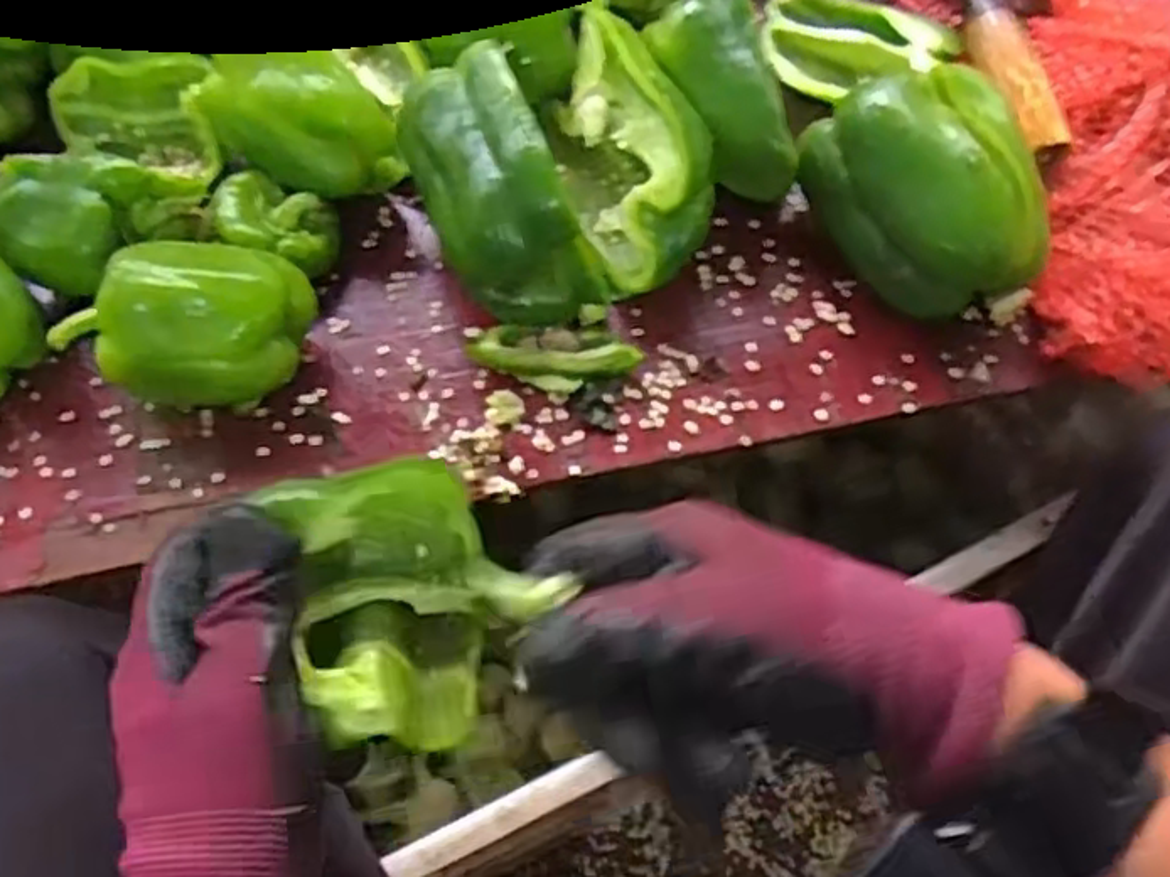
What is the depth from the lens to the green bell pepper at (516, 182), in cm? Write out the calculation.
Opposite edges: (437, 68), (550, 324)
Real size parallel to the image plane ≈ 13.1 cm
Size in the image = √((550 − 437)² + (324 − 68)²) = 280 px
Focal length ≈ 1010 px
Distance = focal length × real size / size in the image = 1010 × 13.1 / 280 = 47.3 cm
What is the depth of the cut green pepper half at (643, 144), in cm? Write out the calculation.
Opposite edges: (583, 10), (679, 270)
Real size parallel to the image plane ≈ 13.3 cm
Size in the image = √((679 − 583)² + (270 − 10)²) = 277 px
Distance = focal length × real size / size in the image = 1010 × 13.3 / 277 = 48.5 cm
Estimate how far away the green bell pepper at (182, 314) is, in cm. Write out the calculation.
Opposite edges: (50, 329), (305, 338)
Real size parallel to the image plane ≈ 11.6 cm
Size in the image = √((305 − 50)² + (338 − 329)²) = 255 px
Distance = focal length × real size / size in the image = 1010 × 11.6 / 255 = 45.9 cm
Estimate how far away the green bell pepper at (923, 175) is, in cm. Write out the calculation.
Opposite edges: (870, 78), (974, 302)
Real size parallel to the image plane ≈ 11.5 cm
Size in the image = √((974 − 870)² + (302 − 78)²) = 247 px
Distance = focal length × real size / size in the image = 1010 × 11.5 / 247 = 47.0 cm
